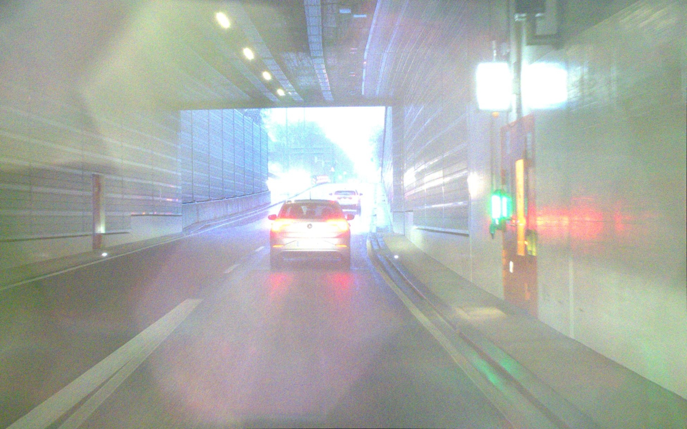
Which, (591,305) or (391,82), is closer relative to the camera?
(591,305)

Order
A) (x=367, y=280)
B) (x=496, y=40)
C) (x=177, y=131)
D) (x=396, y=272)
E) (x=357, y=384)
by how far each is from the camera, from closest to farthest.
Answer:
(x=357, y=384)
(x=496, y=40)
(x=367, y=280)
(x=396, y=272)
(x=177, y=131)

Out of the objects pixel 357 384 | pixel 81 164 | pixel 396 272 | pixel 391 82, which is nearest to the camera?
pixel 357 384

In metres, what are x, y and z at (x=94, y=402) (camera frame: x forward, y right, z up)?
(8.83, -1.78, -1.38)

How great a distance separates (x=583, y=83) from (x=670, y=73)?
113 inches

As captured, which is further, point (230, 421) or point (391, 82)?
point (391, 82)

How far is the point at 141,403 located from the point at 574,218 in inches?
217

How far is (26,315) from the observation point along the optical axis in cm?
1487

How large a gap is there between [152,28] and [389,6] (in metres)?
5.45

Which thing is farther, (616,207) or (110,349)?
(110,349)

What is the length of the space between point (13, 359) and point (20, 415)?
120 inches

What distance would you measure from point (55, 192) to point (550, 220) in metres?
15.4

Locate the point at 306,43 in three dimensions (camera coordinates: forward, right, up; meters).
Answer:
(29.22, -0.82, 3.96)

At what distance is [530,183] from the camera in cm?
1564

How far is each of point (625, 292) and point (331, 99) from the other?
3605 cm

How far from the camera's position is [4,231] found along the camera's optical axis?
2301cm

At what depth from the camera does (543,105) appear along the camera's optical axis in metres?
14.5

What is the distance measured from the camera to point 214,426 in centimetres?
799

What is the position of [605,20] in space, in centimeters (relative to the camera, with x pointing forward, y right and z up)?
(1125, 242, 173)

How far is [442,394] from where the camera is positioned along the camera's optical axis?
9.36 m

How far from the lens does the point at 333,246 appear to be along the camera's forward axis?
2468cm

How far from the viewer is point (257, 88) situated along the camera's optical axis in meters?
42.1

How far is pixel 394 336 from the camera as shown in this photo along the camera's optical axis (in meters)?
12.9
